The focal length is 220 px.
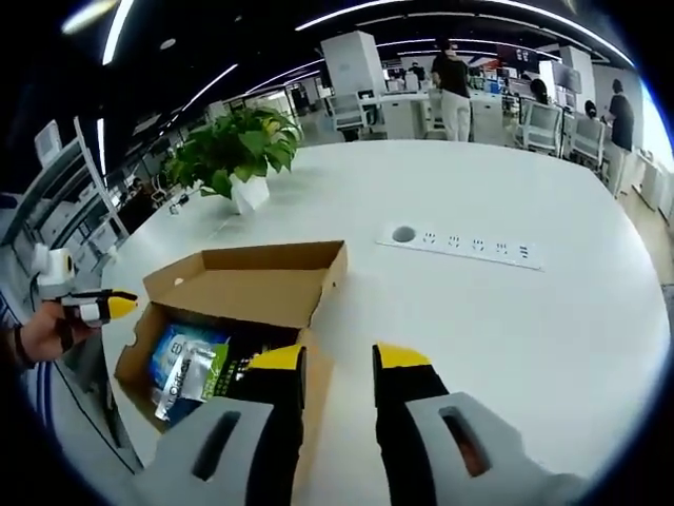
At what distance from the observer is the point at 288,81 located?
15.110ft

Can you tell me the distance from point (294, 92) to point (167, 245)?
5.888 metres

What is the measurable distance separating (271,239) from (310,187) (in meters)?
0.228

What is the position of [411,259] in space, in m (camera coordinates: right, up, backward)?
(0.110, -0.016, -0.322)

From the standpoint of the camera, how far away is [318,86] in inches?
181.60

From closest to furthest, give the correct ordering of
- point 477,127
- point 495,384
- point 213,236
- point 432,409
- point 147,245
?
point 432,409
point 495,384
point 213,236
point 147,245
point 477,127

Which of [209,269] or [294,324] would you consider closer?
[294,324]

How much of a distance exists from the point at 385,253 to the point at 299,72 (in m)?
6.307

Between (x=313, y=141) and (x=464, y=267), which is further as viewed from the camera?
(x=313, y=141)

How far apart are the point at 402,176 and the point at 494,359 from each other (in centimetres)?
46.9

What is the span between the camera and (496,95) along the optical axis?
2.771 m

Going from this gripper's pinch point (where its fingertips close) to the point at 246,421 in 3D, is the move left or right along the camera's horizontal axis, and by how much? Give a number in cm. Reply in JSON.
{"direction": "left", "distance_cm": 3.7}

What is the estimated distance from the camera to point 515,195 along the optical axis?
369 mm

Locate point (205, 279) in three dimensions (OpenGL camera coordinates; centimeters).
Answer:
(-23.0, -5.3, -33.7)

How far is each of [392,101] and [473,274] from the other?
113.44 inches

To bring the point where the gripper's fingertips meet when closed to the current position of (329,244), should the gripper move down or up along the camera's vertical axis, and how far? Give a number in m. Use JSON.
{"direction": "up", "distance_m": 0.063}

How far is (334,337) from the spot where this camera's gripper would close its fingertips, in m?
0.142

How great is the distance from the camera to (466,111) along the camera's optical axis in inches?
69.31

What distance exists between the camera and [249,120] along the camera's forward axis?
44.9 cm

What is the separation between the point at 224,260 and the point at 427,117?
10.271ft

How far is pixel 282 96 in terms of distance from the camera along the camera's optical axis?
481.7cm

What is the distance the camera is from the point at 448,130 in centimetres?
199.7

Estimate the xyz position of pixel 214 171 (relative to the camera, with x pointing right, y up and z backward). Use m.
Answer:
(-0.303, 0.191, -0.461)

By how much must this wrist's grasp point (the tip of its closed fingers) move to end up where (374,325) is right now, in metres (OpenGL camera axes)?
(0.033, -0.037, -0.130)

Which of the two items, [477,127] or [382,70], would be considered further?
[382,70]

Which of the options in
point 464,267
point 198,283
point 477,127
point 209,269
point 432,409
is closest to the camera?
point 432,409

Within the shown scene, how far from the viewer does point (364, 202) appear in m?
0.472
